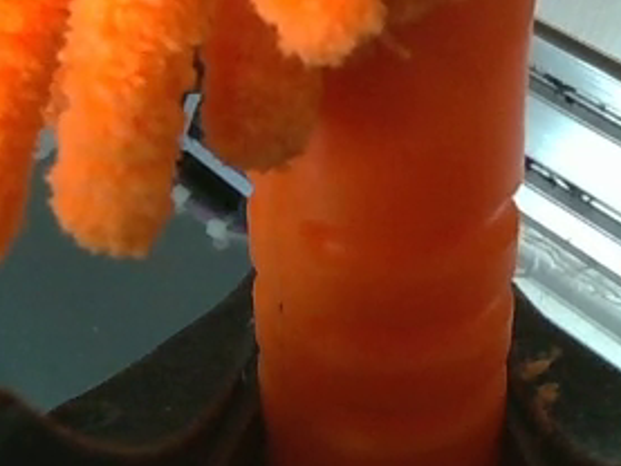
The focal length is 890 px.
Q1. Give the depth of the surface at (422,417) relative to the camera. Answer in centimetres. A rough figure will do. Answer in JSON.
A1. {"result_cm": 8}

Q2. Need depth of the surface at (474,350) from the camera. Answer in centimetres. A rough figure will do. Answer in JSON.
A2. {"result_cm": 8}

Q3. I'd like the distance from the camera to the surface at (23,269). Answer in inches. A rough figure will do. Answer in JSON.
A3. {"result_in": 21}

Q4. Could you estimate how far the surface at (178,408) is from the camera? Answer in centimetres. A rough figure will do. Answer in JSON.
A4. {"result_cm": 8}

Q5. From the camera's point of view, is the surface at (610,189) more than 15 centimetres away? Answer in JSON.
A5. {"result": true}

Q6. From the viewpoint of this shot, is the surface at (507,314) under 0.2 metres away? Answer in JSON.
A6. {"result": true}

